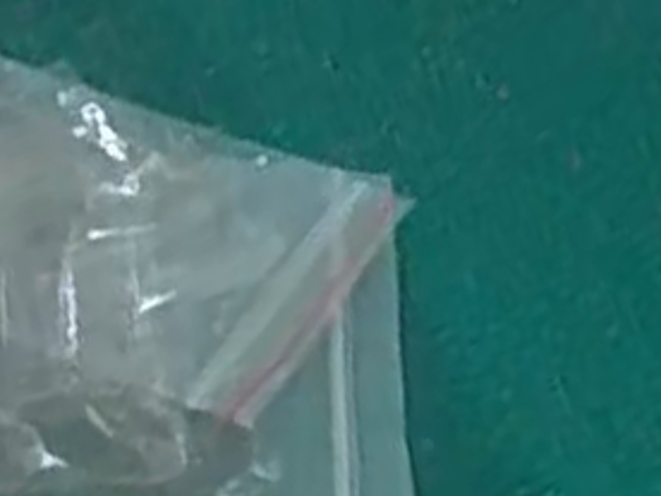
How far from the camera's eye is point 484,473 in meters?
0.361

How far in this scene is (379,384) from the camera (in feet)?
1.204

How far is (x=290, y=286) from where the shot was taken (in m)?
0.377

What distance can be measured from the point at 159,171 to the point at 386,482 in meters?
0.105

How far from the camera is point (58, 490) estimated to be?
0.340m

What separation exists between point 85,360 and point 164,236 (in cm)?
4.3

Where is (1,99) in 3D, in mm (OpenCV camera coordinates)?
(-84, -38, 419)

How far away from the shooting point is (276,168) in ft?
1.375

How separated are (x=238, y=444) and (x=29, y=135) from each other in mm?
109

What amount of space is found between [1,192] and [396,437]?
0.373 ft

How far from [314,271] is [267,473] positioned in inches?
2.26

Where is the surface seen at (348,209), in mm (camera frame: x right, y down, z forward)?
(4, -9, 407)

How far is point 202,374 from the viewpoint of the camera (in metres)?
0.363

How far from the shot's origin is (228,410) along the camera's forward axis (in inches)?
14.05

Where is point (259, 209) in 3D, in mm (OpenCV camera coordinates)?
(-17, -9, 399)

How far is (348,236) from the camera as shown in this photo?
0.399m

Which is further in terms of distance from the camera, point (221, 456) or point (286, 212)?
point (286, 212)

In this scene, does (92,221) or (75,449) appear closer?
(75,449)

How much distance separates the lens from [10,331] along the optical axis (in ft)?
1.204
